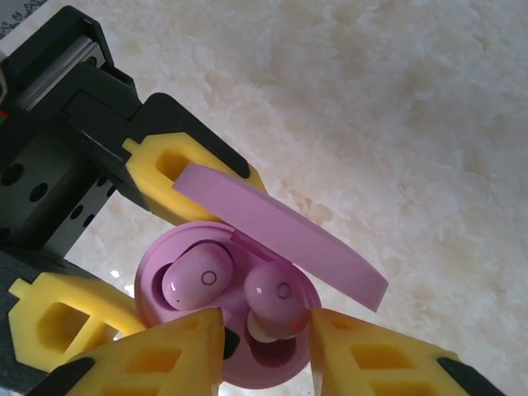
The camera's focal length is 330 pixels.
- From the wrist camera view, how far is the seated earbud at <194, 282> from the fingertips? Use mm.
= 24
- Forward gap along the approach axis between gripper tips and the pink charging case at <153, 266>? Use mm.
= 8
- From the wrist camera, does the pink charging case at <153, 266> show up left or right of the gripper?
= left
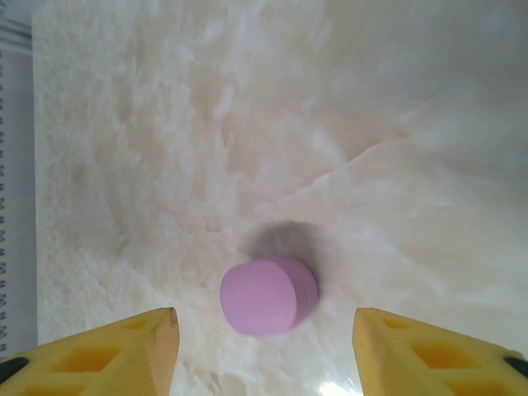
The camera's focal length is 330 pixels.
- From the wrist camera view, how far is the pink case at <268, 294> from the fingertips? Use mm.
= 77
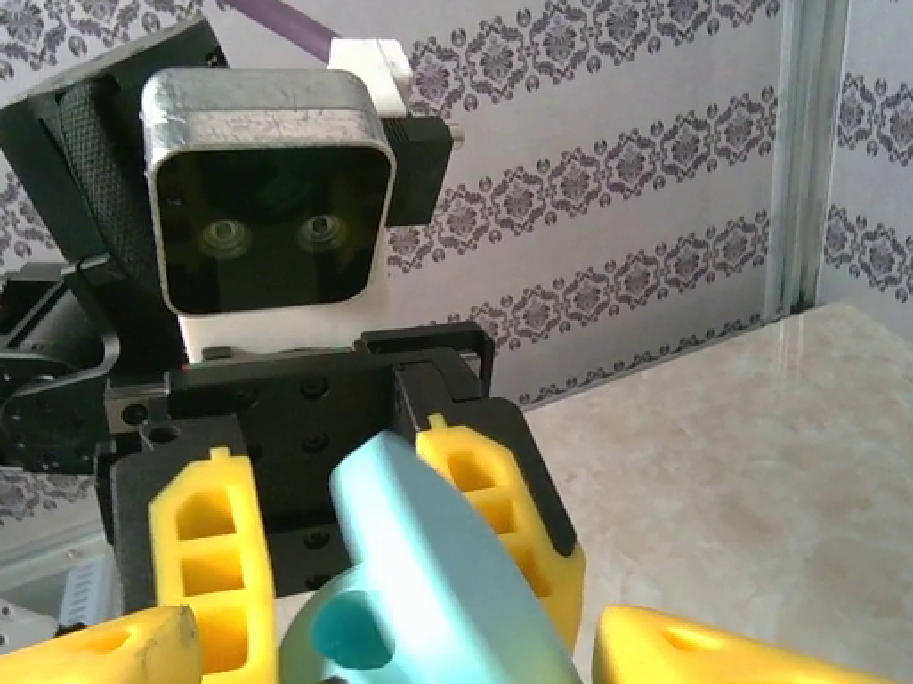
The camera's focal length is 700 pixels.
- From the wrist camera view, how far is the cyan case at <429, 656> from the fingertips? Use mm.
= 11
